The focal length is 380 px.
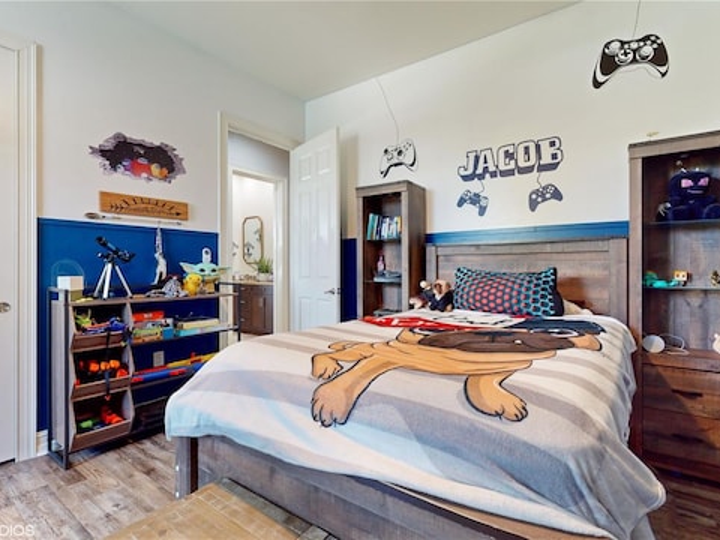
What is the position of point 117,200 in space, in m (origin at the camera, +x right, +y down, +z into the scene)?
(-1.62, -0.47, 2.72)

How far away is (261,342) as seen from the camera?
4.76ft

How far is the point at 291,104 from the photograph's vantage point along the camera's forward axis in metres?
3.87

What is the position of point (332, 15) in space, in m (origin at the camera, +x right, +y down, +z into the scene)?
(-0.18, -1.76, 2.64)

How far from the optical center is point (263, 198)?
629 centimetres

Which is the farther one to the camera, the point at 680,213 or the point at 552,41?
the point at 552,41

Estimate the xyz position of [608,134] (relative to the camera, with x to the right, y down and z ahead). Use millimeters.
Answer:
(1609, -877, 2287)

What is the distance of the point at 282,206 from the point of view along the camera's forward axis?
417 centimetres

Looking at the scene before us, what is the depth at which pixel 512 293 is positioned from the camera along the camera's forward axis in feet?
7.14

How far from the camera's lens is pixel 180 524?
109 cm

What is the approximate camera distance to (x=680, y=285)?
188 centimetres

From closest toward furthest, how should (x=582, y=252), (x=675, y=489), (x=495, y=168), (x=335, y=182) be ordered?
(x=675, y=489) → (x=582, y=252) → (x=495, y=168) → (x=335, y=182)

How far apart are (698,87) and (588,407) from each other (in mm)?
2334

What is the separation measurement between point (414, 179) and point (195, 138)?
1791mm

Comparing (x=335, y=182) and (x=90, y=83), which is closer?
(x=90, y=83)

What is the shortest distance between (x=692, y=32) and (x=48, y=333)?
420cm

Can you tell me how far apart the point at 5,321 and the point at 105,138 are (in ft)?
4.13

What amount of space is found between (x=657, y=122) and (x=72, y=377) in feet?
12.2

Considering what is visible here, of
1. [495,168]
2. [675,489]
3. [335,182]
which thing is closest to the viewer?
[675,489]

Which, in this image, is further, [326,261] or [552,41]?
[326,261]

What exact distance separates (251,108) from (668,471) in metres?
4.00

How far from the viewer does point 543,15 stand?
252cm

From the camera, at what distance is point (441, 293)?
2602 mm
